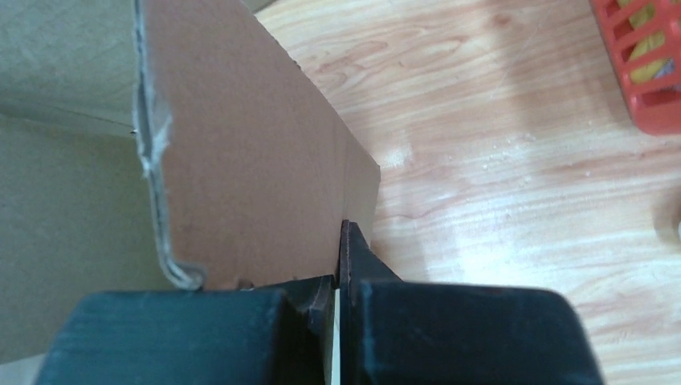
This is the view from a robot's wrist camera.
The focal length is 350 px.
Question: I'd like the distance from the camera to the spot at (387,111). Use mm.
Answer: about 252mm

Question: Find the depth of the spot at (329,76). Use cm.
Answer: about 26.1cm

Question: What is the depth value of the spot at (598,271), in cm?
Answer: about 22.4cm

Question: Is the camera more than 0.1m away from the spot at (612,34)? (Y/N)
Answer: Y

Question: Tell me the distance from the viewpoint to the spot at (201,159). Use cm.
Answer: about 5.9cm

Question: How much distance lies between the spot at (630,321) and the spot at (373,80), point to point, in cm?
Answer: about 23.4cm

